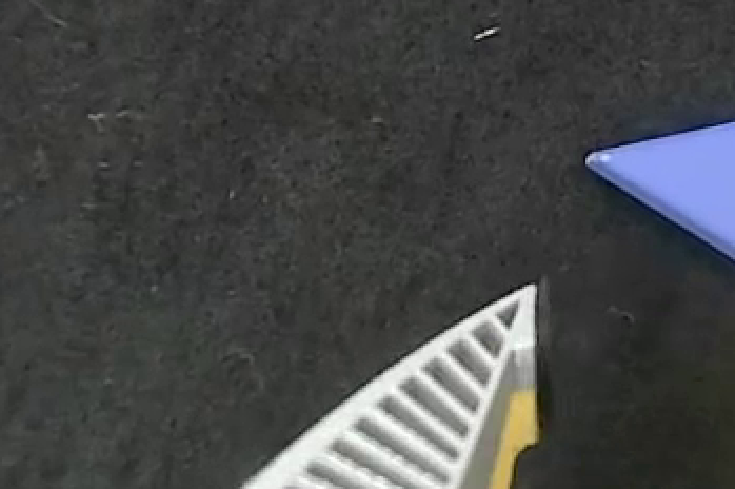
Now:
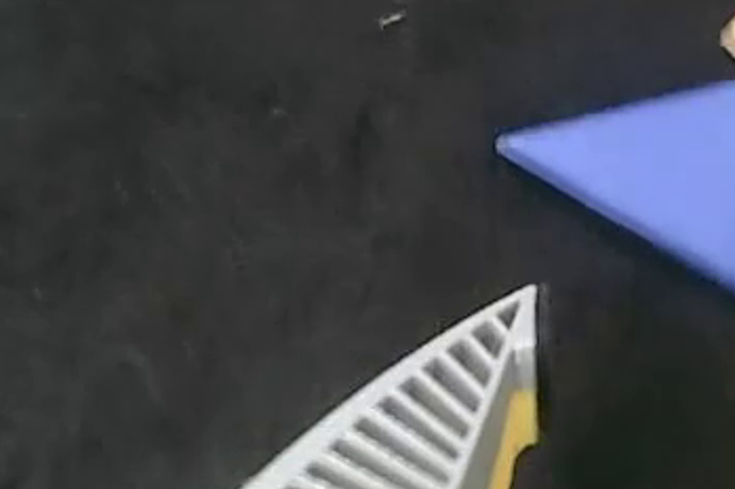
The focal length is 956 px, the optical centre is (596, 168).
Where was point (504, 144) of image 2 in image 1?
[594, 160]
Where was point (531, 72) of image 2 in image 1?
[618, 89]
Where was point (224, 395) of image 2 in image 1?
[323, 390]
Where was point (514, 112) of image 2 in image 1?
[604, 128]
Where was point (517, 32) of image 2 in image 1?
[604, 50]
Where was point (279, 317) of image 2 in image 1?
[375, 318]
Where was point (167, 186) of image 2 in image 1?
[274, 190]
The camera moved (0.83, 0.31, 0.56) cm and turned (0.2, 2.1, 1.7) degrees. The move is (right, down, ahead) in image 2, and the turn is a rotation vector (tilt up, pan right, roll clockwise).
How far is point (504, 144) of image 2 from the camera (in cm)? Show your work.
In image 1: (594, 160)
Lens distortion: small
Without the rotation = (594, 160) rotated by (-0.2, -2.1, -1.7) degrees = (559, 164)
Disparity in x = 559 - 504 = 55 px
Pixels from centre = 559 - 596 = -37 px
Depth = (focal length * move right - pixels from centre * move ahead) / disparity = (956 * 0.83 - (-37) * 0.56) / 55 = (793.48 - (-20.72)) / 55 = 814.2 / 55 = 14.8 cm
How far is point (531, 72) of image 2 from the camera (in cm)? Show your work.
In image 1: (618, 89)
Lens distortion: small
Without the rotation = (618, 89) rotated by (-0.2, -2.1, -1.7) degrees = (581, 92)
Disparity in x = 581 - 531 = 50 px
Pixels from centre = 581 - 596 = -15 px
Depth = (focal length * move right - pixels from centre * move ahead) / disparity = (956 * 0.83 - (-15) * 0.56) / 50 = (793.48 - (-8.4)) / 50 = 801.88 / 50 = 16.0 cm
